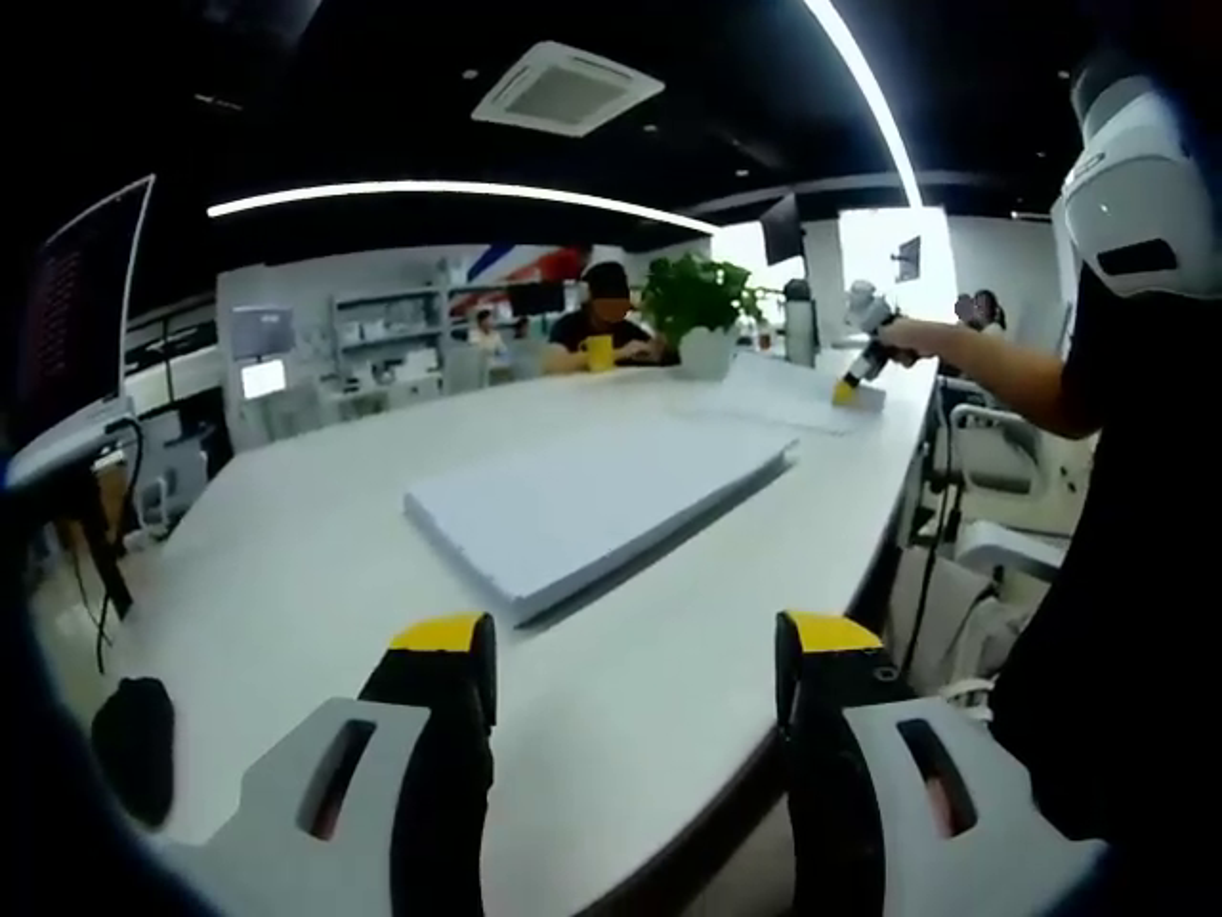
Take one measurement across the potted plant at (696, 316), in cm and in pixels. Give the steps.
Actual size: about 23.6 cm
Edges: (642, 305), (736, 325)
Apparent size = sqrt((736 - 642)^2 + (325 - 305)^2) = 96 px
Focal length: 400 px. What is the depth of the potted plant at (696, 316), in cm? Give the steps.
Distance from the camera = focal length * actual size / apparent size = 400 * 23.6 / 96 = 98.3 cm
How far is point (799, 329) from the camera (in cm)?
81.4
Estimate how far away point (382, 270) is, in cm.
419.3
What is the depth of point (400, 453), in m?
0.54
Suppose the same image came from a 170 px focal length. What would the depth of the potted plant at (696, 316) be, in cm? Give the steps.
Distance from the camera = focal length * actual size / apparent size = 170 * 23.6 / 96 = 41.8 cm
